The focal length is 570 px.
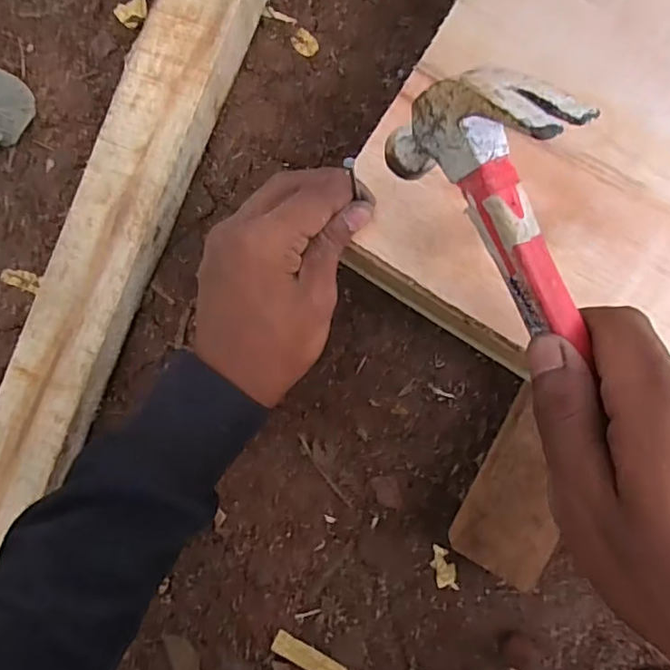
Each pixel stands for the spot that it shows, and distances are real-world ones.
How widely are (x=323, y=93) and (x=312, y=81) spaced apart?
0.53 inches

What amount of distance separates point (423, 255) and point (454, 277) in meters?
0.021

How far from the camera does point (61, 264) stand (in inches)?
15.39

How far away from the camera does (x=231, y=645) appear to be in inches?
16.83

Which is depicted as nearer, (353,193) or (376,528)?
(353,193)

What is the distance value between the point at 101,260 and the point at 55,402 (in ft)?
0.327

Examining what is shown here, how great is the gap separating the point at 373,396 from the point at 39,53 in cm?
37.0

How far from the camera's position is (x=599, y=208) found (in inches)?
12.36

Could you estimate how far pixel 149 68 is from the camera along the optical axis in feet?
1.258

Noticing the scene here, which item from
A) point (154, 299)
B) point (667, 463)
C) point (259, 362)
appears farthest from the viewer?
point (154, 299)

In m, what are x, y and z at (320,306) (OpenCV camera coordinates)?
(-0.007, -0.015, 0.294)

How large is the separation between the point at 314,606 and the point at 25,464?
224mm

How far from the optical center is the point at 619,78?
12.45 inches

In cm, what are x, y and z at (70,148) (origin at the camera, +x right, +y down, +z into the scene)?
(-20.2, -14.3, 43.6)

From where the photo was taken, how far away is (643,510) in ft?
0.591

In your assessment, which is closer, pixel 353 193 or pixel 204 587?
pixel 353 193

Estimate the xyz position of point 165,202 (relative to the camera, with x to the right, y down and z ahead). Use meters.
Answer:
(-0.116, -0.091, 0.392)

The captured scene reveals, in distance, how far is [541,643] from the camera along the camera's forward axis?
0.404 metres

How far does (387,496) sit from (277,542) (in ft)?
0.287

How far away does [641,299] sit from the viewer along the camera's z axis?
30.9 centimetres

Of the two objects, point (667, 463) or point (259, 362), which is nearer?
point (667, 463)

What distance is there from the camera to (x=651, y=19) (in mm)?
316

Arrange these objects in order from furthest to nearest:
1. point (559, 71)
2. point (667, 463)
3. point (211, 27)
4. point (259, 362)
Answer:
point (211, 27) > point (559, 71) > point (259, 362) > point (667, 463)
